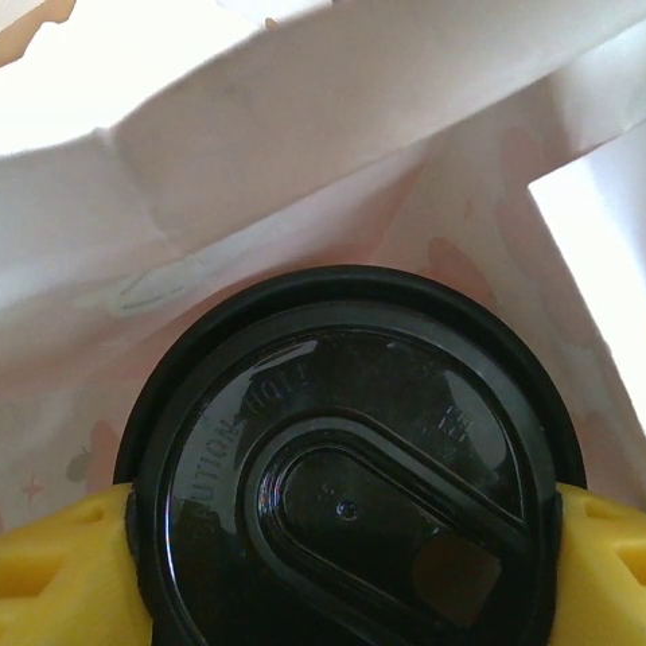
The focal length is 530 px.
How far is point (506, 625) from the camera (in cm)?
8.4
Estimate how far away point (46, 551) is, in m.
0.071
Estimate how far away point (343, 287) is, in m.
0.101
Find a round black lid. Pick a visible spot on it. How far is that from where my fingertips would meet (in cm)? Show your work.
Where the fingertips would meet: pixel (344, 519), depth ≈ 9.4 cm
Round black lid: pixel (349, 450), depth ≈ 9.1 cm
Ahead = object depth - fingertip depth = 9.1 - 9.4 = -0.3 cm
Right of the fingertips ≈ 0.1 cm
Down from the fingertips ≈ -1.3 cm
Distance = sqrt(ahead^2 + right^2 + down^2) = sqrt((-0.3)^2 + 0.1^2 + (-1.3)^2) = 1.3 cm
